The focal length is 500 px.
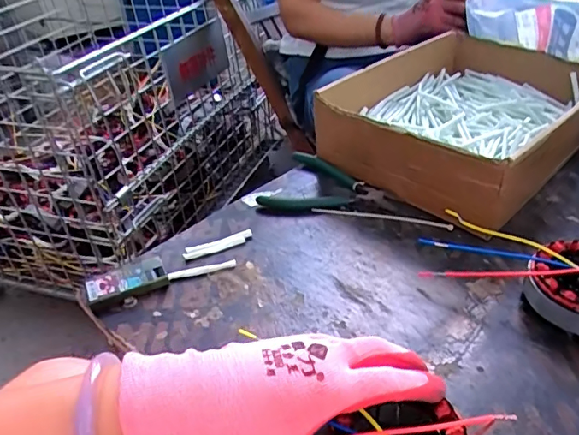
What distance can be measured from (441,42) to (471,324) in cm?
45.0

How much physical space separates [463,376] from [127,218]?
82.0 cm

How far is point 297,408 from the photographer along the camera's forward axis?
0.265 metres

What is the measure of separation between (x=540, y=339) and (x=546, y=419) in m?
0.073

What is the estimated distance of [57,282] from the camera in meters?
1.142

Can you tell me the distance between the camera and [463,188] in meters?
0.475

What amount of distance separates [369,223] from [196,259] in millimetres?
176

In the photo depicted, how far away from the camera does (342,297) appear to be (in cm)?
43.1

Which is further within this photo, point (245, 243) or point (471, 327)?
point (245, 243)

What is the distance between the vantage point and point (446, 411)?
30.6cm

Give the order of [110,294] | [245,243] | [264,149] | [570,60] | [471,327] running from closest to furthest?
[471,327], [110,294], [245,243], [570,60], [264,149]

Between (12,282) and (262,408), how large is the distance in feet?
3.661

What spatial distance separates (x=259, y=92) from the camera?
4.597ft

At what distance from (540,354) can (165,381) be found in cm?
28.4

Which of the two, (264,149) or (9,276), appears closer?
(9,276)

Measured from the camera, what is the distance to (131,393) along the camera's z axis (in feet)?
0.846

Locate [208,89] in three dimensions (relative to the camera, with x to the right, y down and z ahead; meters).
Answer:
(-0.195, -0.310, 1.221)

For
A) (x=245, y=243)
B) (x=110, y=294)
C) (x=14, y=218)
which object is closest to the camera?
(x=110, y=294)

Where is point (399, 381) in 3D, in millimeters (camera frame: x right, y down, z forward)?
(65, 96, 287)

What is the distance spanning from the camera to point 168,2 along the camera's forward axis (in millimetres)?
1518

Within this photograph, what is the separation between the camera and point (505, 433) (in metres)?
0.323

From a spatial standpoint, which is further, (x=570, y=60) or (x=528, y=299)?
(x=570, y=60)

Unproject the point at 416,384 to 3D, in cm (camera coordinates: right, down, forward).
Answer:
(7.6, 10.0, 29.0)
